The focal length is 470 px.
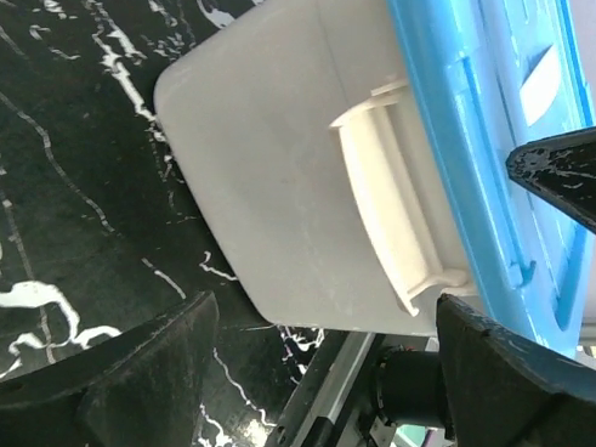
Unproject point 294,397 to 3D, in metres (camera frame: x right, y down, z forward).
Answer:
(-0.003, 0.126, 0.339)

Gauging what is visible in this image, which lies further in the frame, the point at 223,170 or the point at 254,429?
the point at 254,429

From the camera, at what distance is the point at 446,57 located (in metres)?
0.155

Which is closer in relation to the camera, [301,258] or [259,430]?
[301,258]

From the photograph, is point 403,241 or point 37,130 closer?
point 403,241

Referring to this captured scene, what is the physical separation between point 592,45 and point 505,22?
0.306 meters

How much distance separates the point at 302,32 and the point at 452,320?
0.136 metres

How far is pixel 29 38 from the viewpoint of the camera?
0.236 meters

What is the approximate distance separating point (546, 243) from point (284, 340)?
0.623 ft

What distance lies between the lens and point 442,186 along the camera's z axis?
0.561 ft

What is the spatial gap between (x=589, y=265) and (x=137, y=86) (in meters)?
0.285

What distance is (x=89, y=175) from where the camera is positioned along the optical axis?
9.77 inches

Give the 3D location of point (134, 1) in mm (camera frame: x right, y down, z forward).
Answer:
(-94, -128, 284)

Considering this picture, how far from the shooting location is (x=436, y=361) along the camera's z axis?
38.3cm

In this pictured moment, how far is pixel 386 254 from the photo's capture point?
6.99 inches

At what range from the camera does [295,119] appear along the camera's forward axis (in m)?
0.219

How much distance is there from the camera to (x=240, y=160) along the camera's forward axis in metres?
0.253

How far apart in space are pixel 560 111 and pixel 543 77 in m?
0.053

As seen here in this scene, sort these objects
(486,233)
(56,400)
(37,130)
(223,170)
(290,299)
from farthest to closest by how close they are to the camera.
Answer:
(290,299)
(223,170)
(37,130)
(486,233)
(56,400)

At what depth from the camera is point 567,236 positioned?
258 millimetres

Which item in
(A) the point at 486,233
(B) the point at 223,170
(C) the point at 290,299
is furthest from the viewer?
(C) the point at 290,299

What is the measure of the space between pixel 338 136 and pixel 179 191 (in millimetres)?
143

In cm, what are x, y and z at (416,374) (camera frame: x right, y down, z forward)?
(9.8, 12.5, 38.1)
